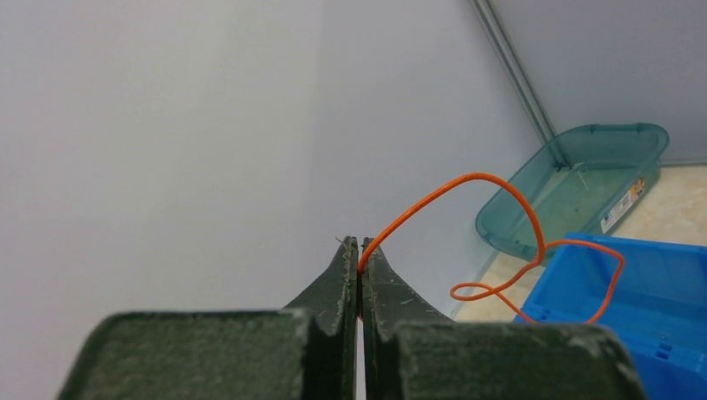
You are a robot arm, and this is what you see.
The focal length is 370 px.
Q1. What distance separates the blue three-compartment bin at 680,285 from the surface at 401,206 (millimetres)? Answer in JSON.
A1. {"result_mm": 429}

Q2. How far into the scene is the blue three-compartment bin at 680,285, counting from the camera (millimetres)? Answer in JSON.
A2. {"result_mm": 485}

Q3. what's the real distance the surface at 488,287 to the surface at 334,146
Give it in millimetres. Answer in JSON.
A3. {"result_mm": 408}

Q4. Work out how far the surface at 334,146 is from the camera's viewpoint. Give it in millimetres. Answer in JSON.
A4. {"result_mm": 650}

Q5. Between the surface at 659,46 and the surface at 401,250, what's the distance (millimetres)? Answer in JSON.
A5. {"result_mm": 580}

